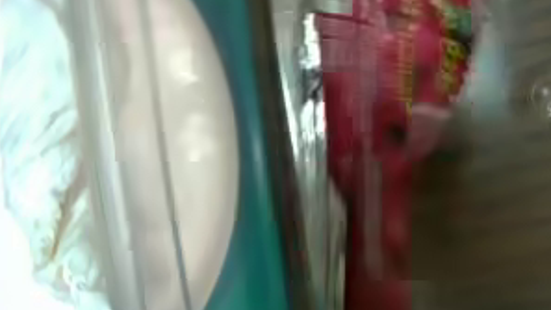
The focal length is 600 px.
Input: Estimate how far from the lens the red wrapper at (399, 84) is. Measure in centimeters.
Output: 16.2cm
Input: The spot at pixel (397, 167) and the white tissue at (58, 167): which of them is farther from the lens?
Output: the white tissue at (58, 167)
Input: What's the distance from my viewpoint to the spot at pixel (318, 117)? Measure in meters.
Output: 0.171m
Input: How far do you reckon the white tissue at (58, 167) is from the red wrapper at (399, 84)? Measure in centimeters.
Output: 11.9cm
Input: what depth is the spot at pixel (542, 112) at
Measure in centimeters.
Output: 18.2cm
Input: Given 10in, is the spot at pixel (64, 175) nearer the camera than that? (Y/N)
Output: Y
